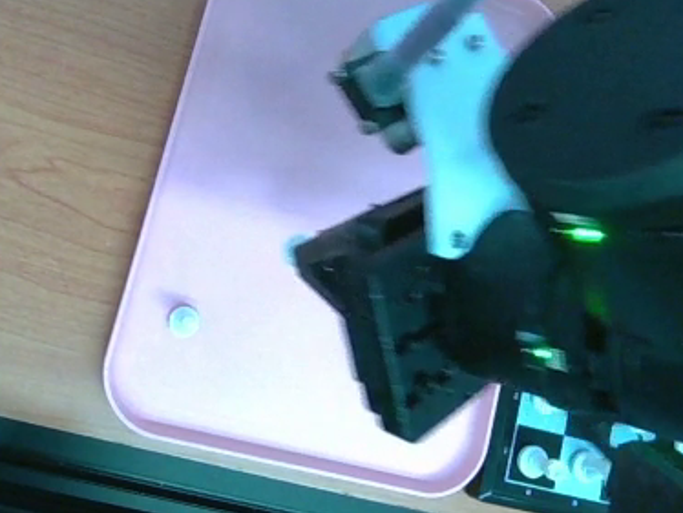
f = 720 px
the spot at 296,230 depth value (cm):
39.5
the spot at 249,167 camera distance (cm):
38.7
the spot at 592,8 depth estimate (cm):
14.8
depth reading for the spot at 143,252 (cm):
36.3
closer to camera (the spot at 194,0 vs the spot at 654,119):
spot at 654,119
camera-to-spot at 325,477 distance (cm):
39.8
